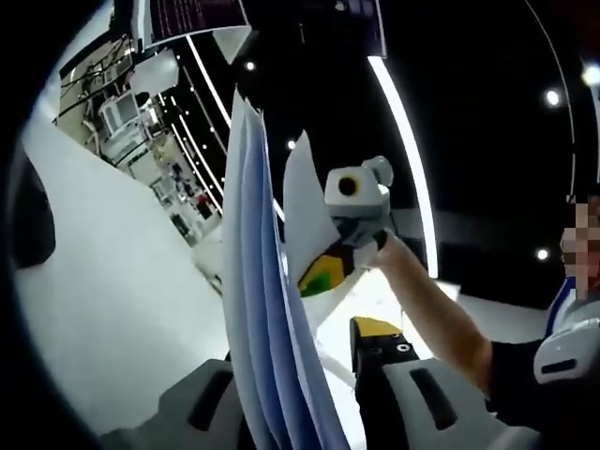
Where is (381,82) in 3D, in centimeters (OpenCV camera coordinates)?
(55.5, -124.5, 132.6)

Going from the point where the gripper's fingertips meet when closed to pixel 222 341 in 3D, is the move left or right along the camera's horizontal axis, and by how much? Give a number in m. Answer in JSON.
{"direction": "left", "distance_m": 0.163}

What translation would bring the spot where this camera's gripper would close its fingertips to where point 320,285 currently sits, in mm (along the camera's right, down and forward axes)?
(5, -1, 32)

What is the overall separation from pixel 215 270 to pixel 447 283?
3.20 meters

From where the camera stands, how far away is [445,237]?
2.25 metres

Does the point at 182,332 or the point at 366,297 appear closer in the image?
the point at 182,332

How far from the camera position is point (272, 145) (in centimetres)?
343.1

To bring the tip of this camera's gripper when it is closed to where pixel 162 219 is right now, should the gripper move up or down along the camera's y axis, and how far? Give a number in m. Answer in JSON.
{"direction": "up", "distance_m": 0.071}

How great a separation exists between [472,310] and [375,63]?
3221 millimetres

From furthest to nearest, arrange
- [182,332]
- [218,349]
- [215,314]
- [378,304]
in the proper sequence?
[378,304], [215,314], [218,349], [182,332]

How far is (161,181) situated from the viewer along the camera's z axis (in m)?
4.00

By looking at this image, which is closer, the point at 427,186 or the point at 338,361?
the point at 427,186

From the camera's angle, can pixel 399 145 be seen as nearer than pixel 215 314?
No

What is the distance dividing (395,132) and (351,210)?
7.246 feet

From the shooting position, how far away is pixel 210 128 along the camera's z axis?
4.49 m

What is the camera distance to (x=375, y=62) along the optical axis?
121.3 cm

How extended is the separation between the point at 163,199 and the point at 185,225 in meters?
1.56

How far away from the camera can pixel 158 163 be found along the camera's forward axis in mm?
4241

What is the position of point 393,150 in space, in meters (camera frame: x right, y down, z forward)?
(0.916, -0.901, 2.146)

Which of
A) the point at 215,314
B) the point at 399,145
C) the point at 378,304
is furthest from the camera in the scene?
the point at 378,304

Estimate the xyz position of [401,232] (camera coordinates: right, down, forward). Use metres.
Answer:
(1.290, 0.103, 2.839)

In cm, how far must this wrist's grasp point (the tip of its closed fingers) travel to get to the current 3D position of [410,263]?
21.3

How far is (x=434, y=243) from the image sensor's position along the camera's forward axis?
6.878 ft

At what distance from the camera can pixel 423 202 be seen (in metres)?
1.87

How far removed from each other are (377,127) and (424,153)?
0.64 m

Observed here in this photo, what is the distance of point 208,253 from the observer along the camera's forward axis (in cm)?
74.1

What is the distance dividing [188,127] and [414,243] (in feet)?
23.13
